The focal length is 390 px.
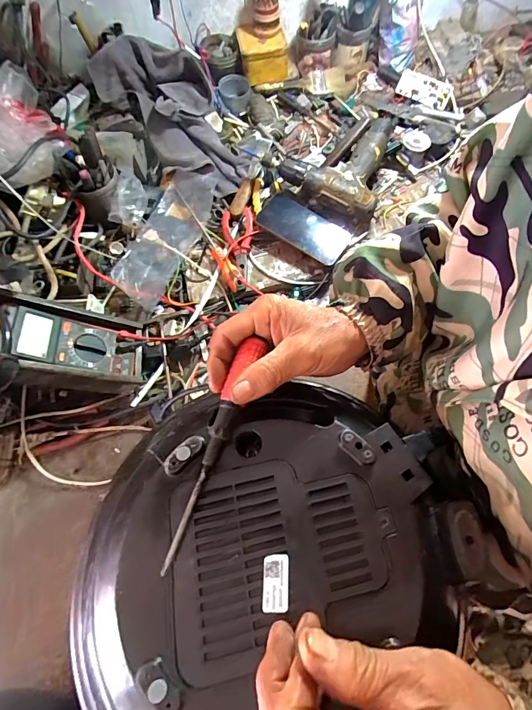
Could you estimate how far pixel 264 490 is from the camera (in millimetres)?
288

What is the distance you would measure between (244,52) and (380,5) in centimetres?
32.2

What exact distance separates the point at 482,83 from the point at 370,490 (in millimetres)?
992

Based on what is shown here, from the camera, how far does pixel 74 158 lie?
2.269 ft

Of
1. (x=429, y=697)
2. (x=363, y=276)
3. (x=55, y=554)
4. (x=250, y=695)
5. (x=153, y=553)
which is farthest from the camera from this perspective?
(x=55, y=554)

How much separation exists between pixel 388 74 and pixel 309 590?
1064 millimetres

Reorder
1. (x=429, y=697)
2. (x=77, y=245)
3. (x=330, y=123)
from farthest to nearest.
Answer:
(x=330, y=123)
(x=77, y=245)
(x=429, y=697)

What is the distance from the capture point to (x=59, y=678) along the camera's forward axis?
52.5 centimetres

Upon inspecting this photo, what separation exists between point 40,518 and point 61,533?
4.0 cm

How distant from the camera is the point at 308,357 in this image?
291 mm

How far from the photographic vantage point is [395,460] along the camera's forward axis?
294 millimetres

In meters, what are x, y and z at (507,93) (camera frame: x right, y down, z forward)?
(0.546, -0.589, 0.792)

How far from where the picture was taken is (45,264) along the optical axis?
25.96 inches

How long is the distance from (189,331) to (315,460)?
1.316 ft

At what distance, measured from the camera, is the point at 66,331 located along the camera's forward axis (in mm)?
579

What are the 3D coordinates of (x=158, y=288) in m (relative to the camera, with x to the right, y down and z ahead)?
(-0.183, -0.117, 0.689)

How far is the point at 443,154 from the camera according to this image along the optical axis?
0.76 m

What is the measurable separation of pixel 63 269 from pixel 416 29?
93.6 cm

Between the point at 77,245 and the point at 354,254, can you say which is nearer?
the point at 354,254

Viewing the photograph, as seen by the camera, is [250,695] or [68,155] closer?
[250,695]

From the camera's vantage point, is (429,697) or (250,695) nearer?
(429,697)

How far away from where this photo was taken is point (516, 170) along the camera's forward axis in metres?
0.24

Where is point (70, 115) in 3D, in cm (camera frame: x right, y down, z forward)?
(-40.1, -49.7, 80.8)
